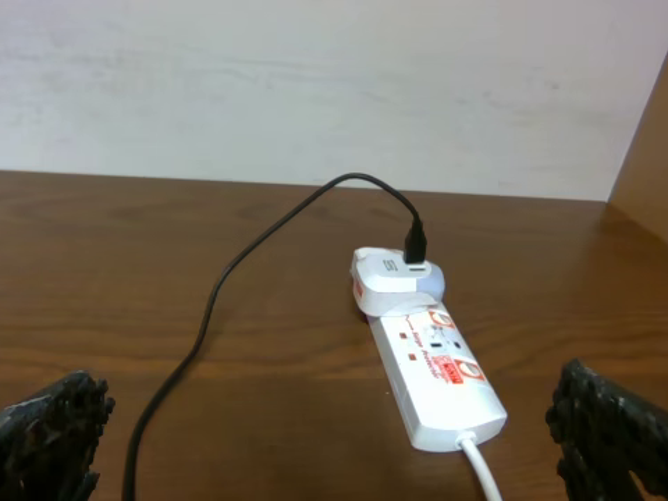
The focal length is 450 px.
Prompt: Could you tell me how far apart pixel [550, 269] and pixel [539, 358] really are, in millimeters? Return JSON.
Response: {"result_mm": 163}

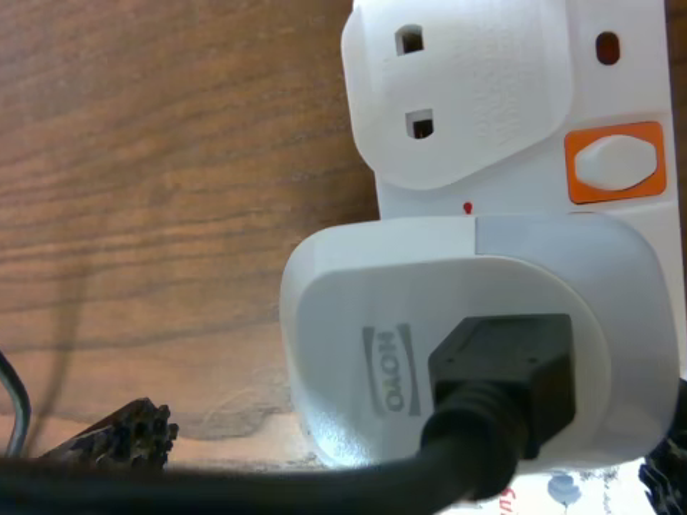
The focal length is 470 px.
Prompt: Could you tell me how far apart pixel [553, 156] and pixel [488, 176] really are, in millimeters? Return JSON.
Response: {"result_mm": 14}

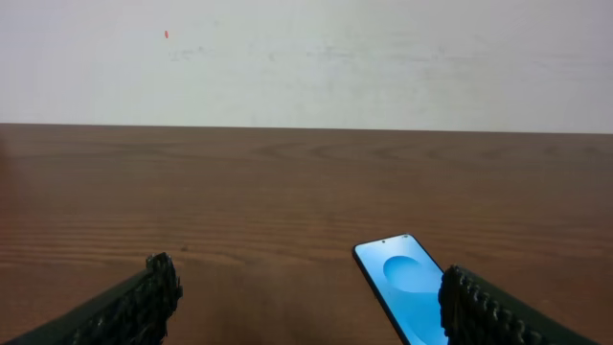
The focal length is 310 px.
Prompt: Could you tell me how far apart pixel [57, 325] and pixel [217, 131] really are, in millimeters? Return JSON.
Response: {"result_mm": 564}

